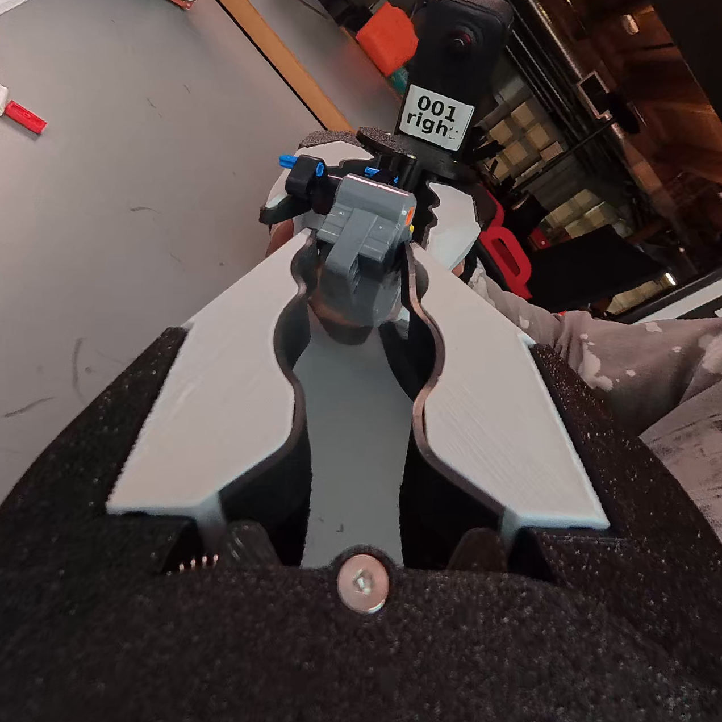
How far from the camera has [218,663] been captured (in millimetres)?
51

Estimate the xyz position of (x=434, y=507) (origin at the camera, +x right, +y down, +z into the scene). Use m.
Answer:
(0.012, 0.022, 0.078)

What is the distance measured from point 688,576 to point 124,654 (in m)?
0.065

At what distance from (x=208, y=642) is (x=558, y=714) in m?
0.034

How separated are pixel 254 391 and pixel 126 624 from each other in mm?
38

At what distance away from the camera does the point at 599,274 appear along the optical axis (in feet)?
3.815

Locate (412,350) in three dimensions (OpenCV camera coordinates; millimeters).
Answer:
(12, -4, 111)

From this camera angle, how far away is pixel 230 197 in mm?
325

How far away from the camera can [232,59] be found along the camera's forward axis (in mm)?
486

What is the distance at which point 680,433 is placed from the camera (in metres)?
0.333

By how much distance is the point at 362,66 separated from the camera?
130.1 centimetres

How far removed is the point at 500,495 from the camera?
0.069 m

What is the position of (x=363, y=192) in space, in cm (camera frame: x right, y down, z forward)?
(0.0, -5.3, 13.3)

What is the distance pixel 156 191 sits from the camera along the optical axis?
26.0 centimetres

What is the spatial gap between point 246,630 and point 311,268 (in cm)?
9.1

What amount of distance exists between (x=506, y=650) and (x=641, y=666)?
13mm

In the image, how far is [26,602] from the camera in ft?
0.192
